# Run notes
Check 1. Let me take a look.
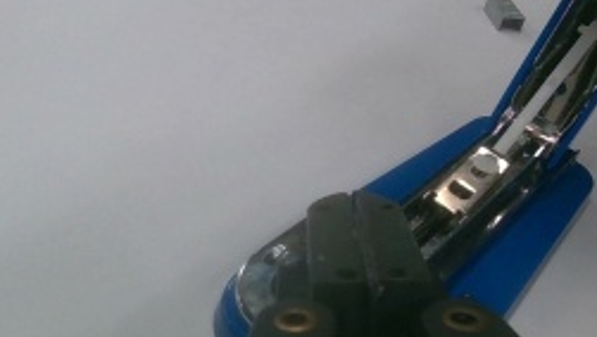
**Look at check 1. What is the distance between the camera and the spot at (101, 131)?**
About 17.9 cm.

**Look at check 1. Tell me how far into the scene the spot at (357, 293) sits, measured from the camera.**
About 7.7 cm.

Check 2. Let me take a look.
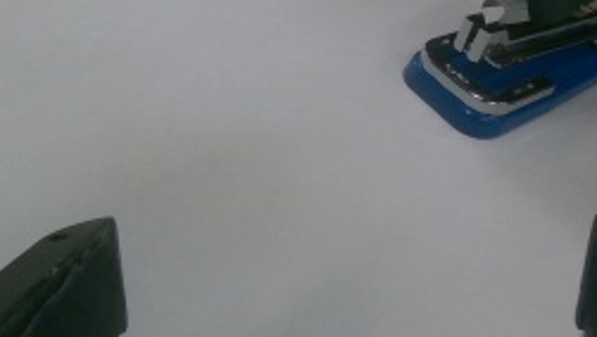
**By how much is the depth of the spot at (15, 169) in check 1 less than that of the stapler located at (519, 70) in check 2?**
7.8 cm.

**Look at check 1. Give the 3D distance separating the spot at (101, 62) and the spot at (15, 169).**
About 6.5 cm.

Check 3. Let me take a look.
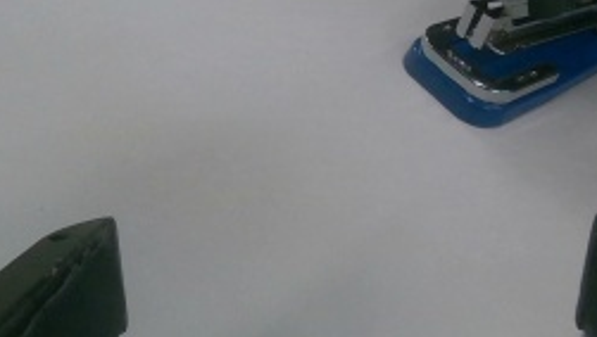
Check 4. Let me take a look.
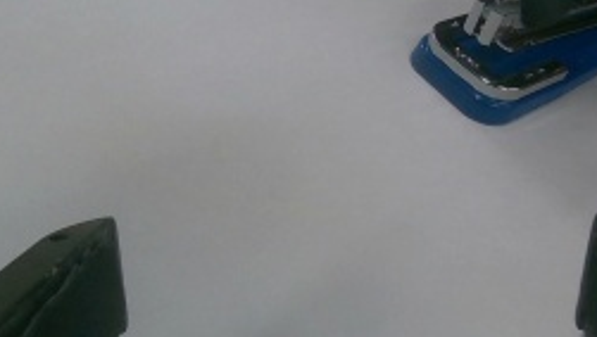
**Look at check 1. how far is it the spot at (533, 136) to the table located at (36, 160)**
About 15.4 cm.

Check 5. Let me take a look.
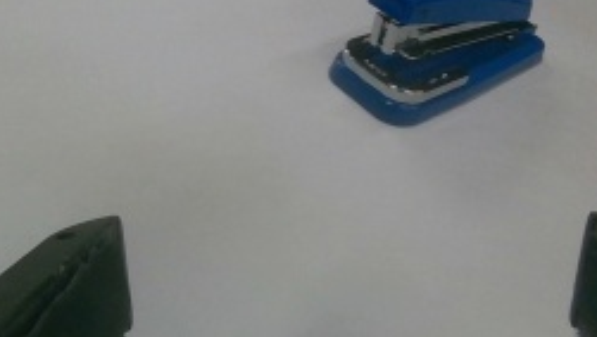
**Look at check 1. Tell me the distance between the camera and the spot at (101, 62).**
About 21.0 cm.

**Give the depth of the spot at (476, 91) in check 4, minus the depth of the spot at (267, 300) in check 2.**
6.3 cm.

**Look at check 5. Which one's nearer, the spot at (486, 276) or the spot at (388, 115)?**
The spot at (486, 276).

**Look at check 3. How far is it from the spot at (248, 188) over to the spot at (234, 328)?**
About 5.4 cm.

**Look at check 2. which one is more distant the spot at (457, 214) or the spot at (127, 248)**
The spot at (457, 214).

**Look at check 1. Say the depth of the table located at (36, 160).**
About 16.6 cm.

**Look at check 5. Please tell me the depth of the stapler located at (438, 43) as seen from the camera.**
About 25.7 cm.

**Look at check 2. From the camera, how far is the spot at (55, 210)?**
About 17.3 cm.

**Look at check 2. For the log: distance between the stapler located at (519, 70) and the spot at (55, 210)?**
About 20.4 cm.

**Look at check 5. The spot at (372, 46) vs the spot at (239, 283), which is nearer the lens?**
The spot at (239, 283).

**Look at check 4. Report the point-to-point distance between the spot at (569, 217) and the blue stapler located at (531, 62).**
About 7.5 cm.

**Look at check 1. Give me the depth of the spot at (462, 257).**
About 12.2 cm.

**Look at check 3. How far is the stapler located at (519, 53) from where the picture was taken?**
About 23.5 cm.

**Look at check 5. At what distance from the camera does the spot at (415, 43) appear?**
About 25.0 cm.

